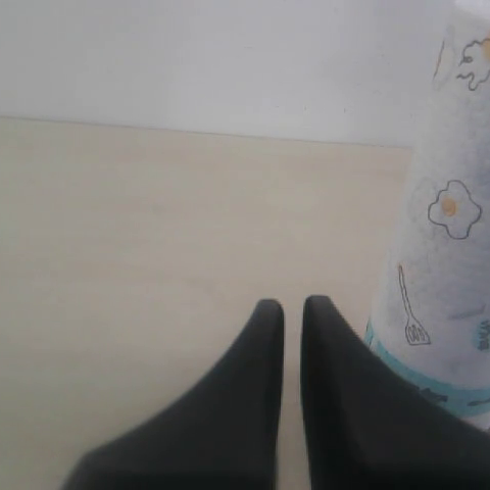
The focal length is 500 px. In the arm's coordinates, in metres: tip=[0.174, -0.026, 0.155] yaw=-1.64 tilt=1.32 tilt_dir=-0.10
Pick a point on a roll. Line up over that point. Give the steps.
Roll: pixel (489, 225)
Spot straight below the gripper: below the picture
Gap right in the picture ≈ 0.079 m
Gap up in the picture ≈ 0.085 m
Picture right, in the arm's axes = (cos(yaw), sin(yaw)) = (cos(-1.64), sin(-1.64)) = (-0.069, -0.998)
Picture up, in the arm's axes = (-sin(yaw), cos(yaw)) = (0.998, -0.069)
Move = gap right · picture right + gap up · picture up = 0.079 · (-0.069, -0.998) + 0.085 · (0.998, -0.069) = (0.079, -0.085) m
Target = tip + move = (0.174, -0.026) + (0.079, -0.085) = (0.253, -0.111) m
Distance to move = √(0.079² + (-0.085)²) = 0.116 m
Lined up before the move (within 0.02 m)? 0.116 ≥ 0.02, so no
